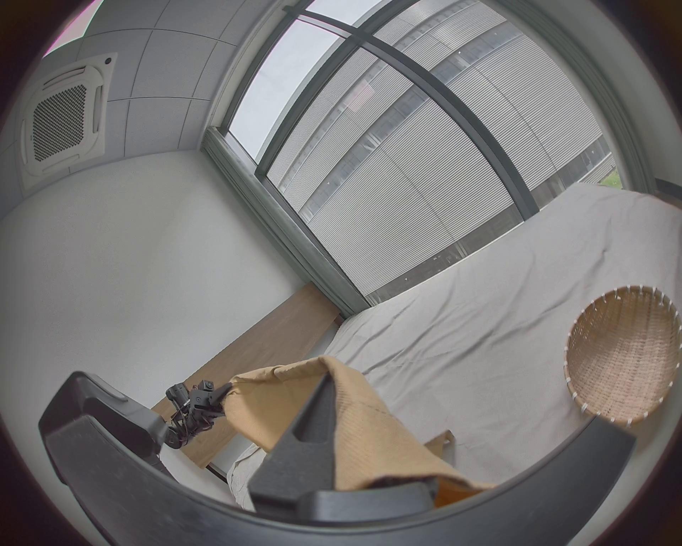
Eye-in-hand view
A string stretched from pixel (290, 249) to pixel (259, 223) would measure 0.41 metres.
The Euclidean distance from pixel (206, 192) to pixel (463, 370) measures 2.11 metres.
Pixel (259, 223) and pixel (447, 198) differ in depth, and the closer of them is pixel (447, 198).
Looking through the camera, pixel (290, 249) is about 1.54 metres away.
